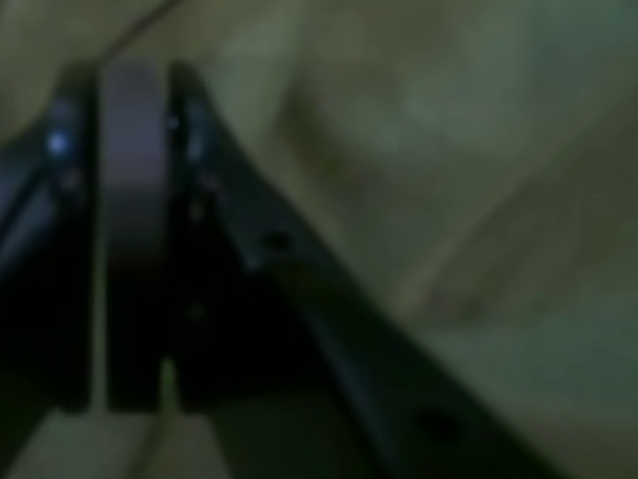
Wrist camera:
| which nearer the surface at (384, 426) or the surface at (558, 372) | The surface at (384, 426). |
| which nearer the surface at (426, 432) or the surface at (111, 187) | The surface at (426, 432). |
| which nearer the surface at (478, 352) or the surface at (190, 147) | The surface at (190, 147). |
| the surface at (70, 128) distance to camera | 10 cm. |
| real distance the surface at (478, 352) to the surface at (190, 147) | 9 cm. |
